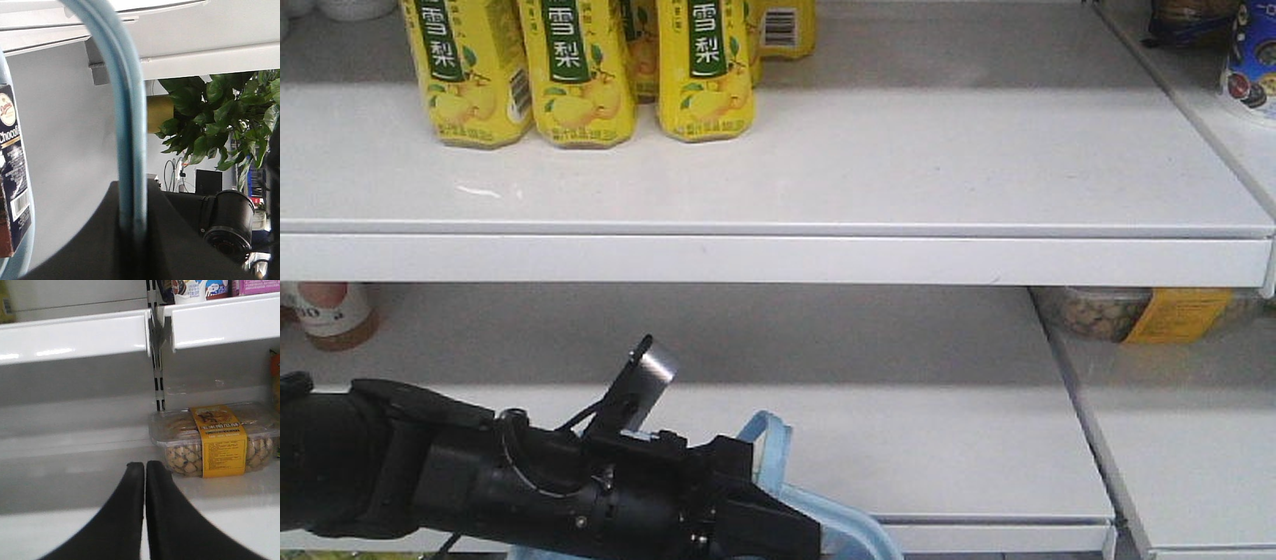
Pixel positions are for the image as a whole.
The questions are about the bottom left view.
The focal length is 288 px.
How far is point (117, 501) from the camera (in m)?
0.084
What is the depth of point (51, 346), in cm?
24.1
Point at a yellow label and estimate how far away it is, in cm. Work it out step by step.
Pixel: (216, 440)
Endpoints: (201, 444), (246, 435)
Span in the image = sqrt((246 - 201)**2 + (444 - 435)**2) = 46 px
Actual span ~ 7.3 cm
Distance = focal length * actual span / span in the image = 288 * 7.3 / 46 = 45.7 cm
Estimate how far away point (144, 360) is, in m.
0.600
